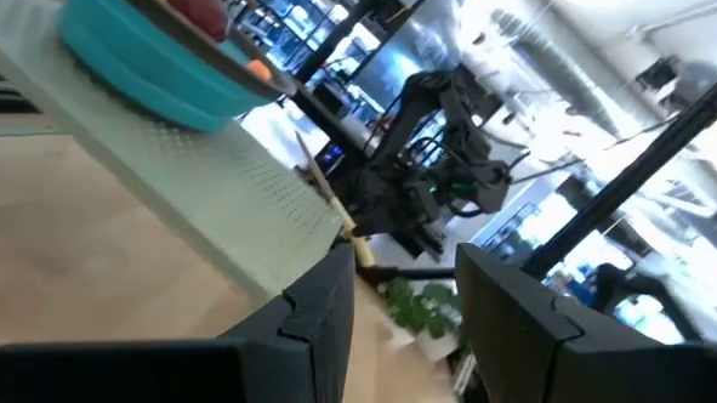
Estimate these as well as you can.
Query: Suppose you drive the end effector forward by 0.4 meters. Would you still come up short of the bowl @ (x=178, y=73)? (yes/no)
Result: No.
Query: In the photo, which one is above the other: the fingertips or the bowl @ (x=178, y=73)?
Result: The bowl @ (x=178, y=73).
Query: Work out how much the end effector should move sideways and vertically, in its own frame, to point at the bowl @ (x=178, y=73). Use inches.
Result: Left 5.4 inches, up 1.5 inches.
